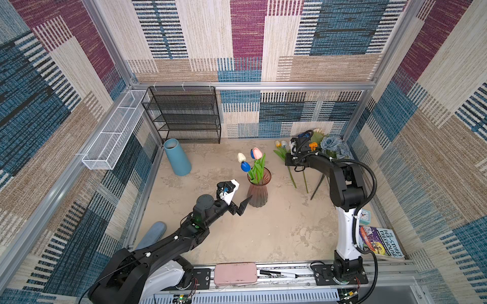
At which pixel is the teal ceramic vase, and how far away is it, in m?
(176, 157), 0.920 m
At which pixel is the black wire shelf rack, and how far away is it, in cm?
(185, 114), 112.5 cm
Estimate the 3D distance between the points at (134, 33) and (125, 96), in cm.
26.2
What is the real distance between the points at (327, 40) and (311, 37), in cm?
7.0
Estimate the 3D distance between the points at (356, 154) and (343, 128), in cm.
18.8
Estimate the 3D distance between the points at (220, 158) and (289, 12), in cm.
76.4
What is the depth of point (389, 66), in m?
0.90
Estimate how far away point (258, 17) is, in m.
0.76
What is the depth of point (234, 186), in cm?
66.6
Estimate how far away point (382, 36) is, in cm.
83.6
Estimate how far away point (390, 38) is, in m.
0.84
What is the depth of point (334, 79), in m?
0.99
